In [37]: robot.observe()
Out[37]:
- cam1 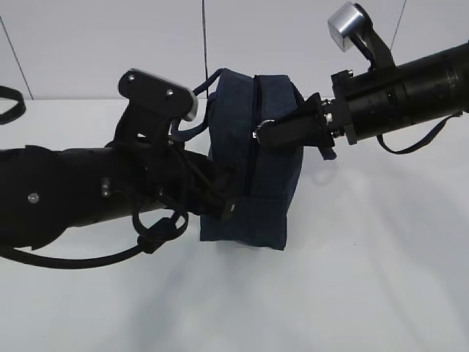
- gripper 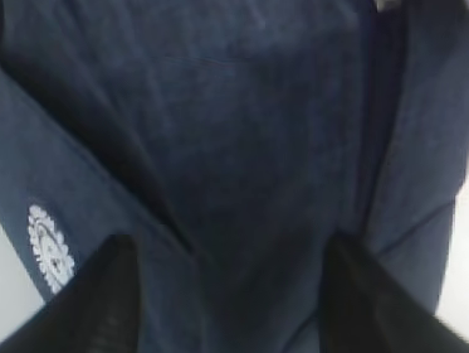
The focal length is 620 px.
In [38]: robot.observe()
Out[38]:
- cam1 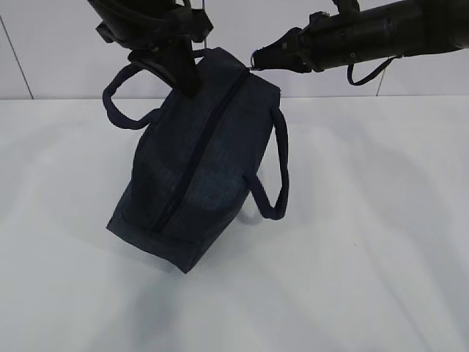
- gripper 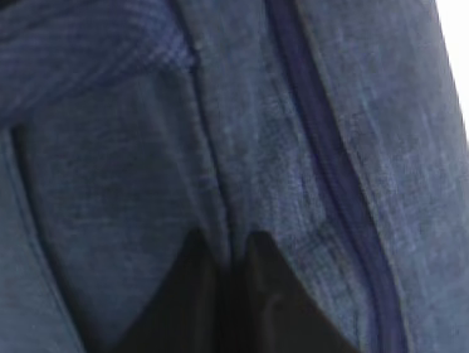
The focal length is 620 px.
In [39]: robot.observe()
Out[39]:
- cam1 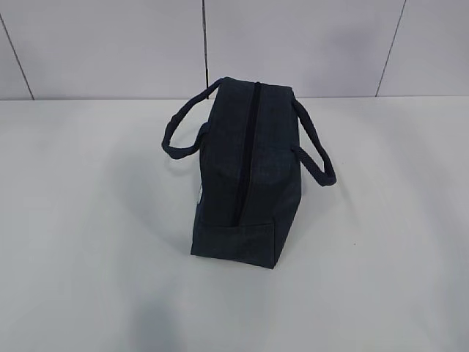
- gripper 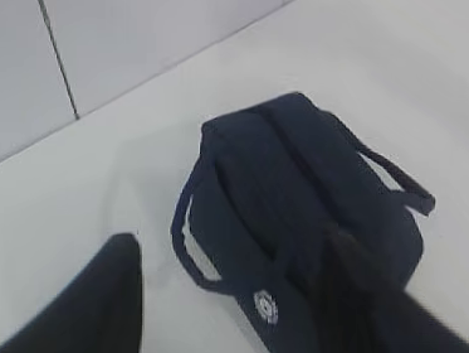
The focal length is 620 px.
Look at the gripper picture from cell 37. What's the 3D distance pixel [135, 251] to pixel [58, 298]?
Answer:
0.8 inches.
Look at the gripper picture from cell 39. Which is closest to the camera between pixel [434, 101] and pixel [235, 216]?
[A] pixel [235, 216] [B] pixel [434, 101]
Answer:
A
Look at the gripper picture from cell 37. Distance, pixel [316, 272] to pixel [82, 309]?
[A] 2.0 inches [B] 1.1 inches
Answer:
A
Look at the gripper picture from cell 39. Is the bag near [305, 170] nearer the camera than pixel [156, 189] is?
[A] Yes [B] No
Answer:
A
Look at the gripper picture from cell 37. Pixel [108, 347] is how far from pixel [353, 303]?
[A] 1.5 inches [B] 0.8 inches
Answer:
A
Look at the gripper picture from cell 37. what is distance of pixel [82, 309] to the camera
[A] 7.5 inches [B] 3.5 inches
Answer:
B
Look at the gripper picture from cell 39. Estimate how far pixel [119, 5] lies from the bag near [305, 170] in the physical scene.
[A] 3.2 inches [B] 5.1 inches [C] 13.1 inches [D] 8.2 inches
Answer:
C
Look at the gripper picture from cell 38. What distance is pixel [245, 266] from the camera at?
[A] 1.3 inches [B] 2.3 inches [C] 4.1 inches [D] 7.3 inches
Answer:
C
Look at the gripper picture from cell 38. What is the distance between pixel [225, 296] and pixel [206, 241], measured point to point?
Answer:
0.4 inches.
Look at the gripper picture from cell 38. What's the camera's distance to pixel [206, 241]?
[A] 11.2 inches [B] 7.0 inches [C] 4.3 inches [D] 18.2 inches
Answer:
C
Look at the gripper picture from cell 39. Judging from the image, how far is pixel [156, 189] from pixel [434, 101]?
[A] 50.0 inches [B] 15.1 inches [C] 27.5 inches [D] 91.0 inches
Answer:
B
